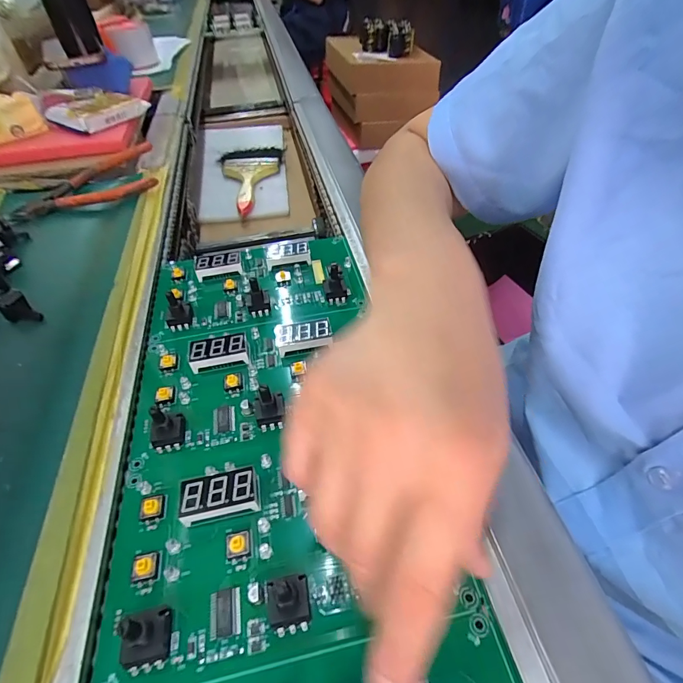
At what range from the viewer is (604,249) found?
7.51 inches

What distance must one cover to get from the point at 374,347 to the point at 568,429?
15.1 centimetres

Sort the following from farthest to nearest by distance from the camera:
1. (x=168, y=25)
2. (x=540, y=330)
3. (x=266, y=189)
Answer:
(x=168, y=25) > (x=266, y=189) > (x=540, y=330)

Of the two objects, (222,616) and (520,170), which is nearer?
(222,616)

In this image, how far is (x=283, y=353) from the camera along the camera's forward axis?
0.271 meters

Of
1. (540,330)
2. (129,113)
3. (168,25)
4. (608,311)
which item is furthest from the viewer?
(168,25)

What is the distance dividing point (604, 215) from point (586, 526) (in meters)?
0.167

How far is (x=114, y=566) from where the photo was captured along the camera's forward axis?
0.193 metres

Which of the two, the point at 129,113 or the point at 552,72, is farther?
the point at 129,113

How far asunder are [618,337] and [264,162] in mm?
642

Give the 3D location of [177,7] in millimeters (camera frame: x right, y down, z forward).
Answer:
(-704, -1430, 1687)

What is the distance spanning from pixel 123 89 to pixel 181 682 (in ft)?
2.732

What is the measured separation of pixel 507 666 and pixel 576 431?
12.4 cm

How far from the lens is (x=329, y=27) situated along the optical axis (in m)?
2.112

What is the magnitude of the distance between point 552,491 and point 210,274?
296mm

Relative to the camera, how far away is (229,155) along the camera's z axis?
71.3 centimetres

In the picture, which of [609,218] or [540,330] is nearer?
[609,218]

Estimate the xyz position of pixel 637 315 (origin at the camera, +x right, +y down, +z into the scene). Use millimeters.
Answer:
(142, -12, 189)

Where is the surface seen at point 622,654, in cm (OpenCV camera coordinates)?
(10.8, 12.1, 15.2)

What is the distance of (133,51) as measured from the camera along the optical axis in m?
0.914

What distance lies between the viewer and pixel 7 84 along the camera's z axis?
50.2cm

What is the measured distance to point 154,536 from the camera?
198 mm

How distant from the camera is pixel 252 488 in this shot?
200mm
